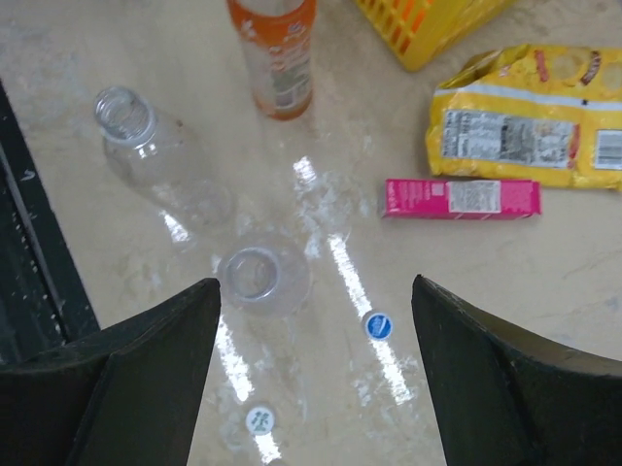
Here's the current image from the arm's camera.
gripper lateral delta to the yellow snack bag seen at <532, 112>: 231 millimeters to the right
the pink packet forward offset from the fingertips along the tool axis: 203 millimeters
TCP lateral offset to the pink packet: 171 millimeters to the right
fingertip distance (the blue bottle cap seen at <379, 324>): 267 millimeters
